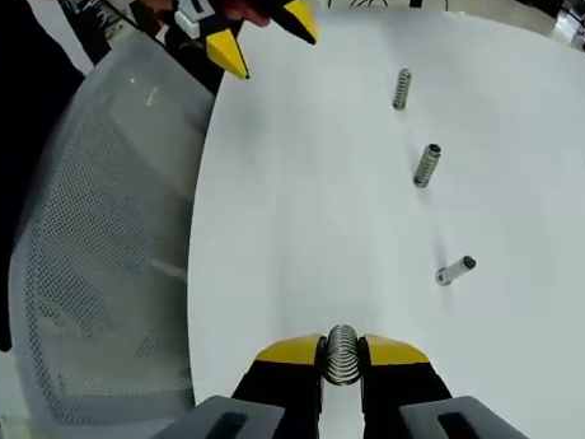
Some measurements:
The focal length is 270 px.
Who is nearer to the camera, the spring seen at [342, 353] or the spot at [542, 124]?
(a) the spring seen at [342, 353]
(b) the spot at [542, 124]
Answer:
a
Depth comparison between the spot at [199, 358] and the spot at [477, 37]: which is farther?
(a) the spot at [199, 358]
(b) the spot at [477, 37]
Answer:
b
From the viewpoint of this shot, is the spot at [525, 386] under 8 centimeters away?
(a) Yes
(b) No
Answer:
b
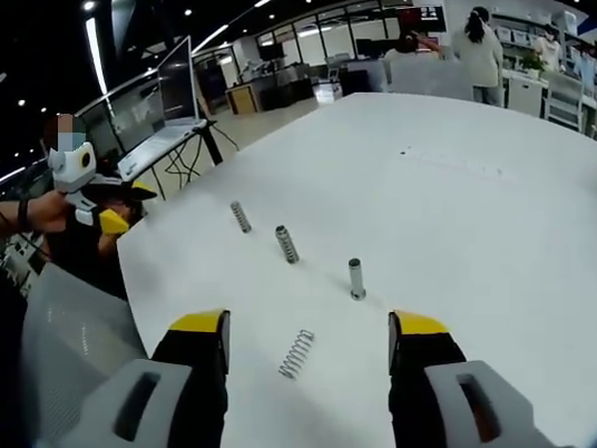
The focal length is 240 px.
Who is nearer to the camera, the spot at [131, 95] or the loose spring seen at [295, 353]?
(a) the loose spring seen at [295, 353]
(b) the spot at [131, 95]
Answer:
a
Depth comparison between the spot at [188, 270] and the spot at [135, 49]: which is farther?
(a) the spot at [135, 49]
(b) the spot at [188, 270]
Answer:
a
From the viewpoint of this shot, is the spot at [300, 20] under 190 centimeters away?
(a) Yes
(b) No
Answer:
b
